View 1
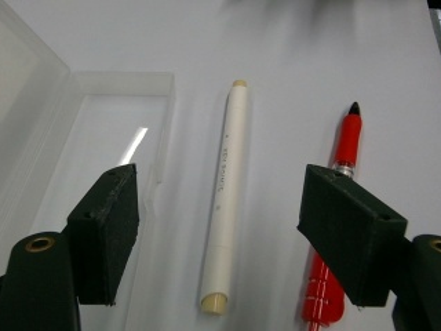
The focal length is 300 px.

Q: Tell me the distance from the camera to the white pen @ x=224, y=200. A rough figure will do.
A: Somewhere near 0.16 m.
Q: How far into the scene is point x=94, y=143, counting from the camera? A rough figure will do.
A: About 0.19 m from the camera.
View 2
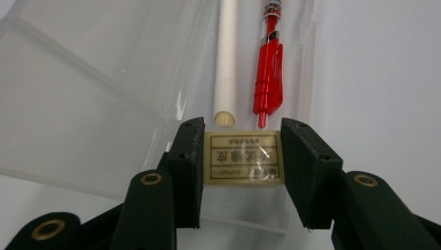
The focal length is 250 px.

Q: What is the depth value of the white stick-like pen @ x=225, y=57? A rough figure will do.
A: Estimated at 0.15 m.
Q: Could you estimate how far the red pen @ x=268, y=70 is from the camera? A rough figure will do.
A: 0.15 m or so.
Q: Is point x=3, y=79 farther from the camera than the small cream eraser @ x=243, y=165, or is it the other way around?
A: Point x=3, y=79 is further away.
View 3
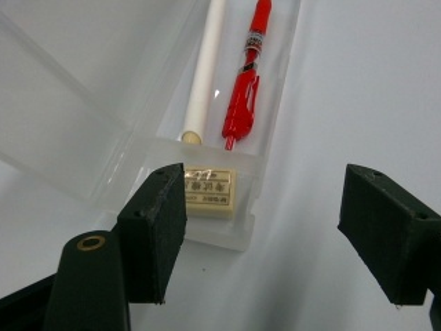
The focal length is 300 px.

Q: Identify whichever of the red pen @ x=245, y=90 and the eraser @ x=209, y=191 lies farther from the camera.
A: The red pen lies farther out.
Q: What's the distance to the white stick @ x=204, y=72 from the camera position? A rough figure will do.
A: Roughly 0.19 m.
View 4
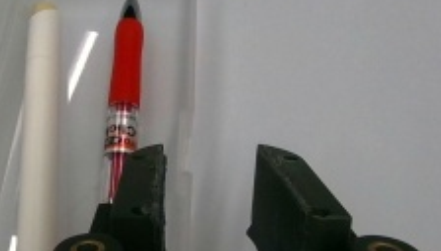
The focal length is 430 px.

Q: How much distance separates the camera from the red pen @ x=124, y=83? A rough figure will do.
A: Estimated at 0.16 m.
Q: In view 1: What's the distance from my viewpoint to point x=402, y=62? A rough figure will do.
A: Estimated at 0.24 m.
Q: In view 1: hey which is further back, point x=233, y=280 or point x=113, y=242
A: Point x=233, y=280 is further.
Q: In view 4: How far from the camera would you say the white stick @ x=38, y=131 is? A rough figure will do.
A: Somewhere near 0.15 m.
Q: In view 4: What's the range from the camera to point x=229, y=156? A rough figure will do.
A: Depth: 0.16 m.
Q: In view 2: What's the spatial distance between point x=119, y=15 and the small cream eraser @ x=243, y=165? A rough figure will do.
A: Around 0.16 m, point to point.
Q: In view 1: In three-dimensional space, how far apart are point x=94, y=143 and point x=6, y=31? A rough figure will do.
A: Straight line: 0.08 m.
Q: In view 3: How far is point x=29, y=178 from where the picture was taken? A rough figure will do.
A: Maybe 0.18 m.
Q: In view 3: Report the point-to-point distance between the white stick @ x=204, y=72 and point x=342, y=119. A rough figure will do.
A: It comes to 0.09 m.
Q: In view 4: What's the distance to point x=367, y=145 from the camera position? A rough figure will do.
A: Looks like 0.16 m.
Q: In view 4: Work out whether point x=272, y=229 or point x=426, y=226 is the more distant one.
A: That would be point x=426, y=226.
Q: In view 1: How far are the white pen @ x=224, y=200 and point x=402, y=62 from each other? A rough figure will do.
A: 0.18 m
